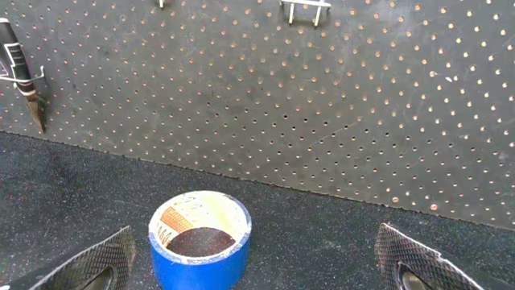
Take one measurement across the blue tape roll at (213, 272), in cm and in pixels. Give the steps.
Real span ≈ 8.2 cm
Edges: (150, 240), (249, 240)
Apparent span = 249 - 150 = 99 px
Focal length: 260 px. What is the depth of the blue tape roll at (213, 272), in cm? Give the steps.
Distance = focal length × real span / apparent span = 260 × 8.2 / 99 = 21.5 cm
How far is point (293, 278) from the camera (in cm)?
25.3
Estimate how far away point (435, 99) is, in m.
0.302
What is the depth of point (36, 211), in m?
0.293
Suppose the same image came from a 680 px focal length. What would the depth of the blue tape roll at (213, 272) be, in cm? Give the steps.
Distance = focal length × real span / apparent span = 680 × 8.2 / 99 = 56.3 cm
